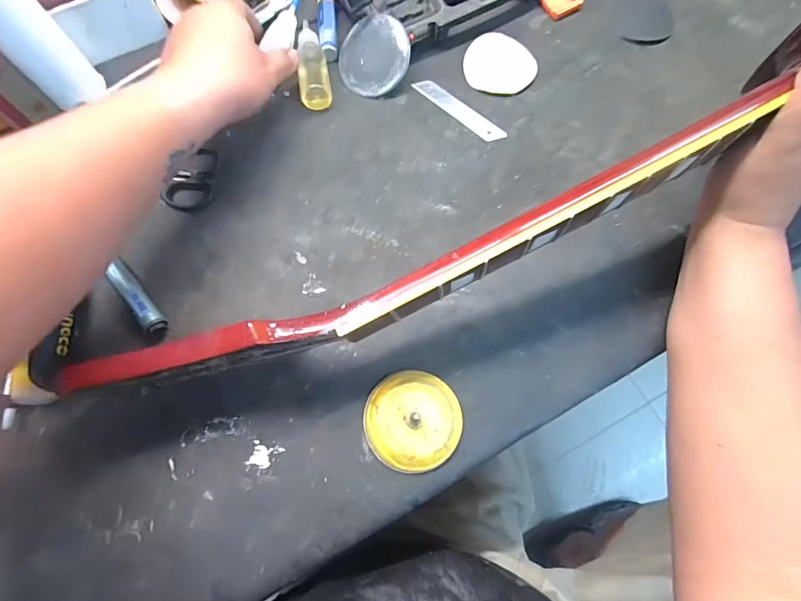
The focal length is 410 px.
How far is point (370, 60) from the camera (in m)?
0.396
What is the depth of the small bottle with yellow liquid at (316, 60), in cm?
40.2
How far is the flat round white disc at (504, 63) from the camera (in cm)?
41.1
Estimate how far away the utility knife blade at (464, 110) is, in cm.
39.9
